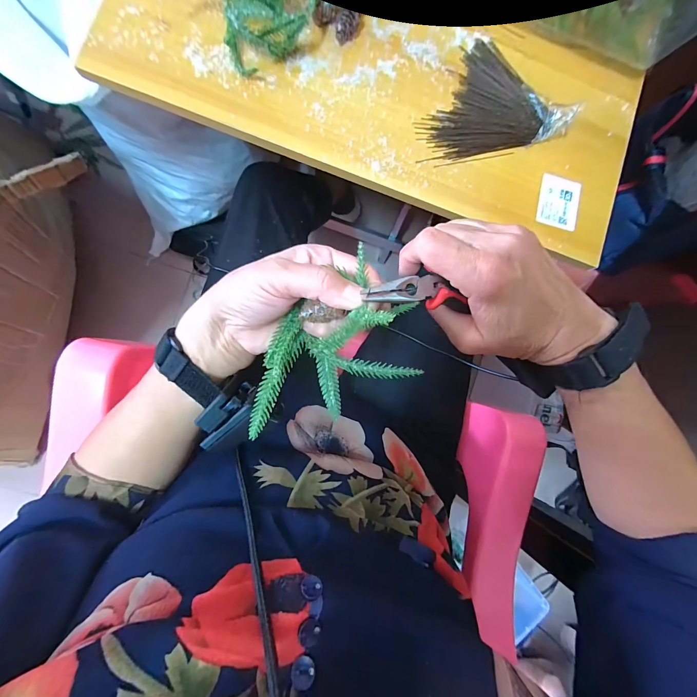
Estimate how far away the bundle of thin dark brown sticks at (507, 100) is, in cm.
34.7
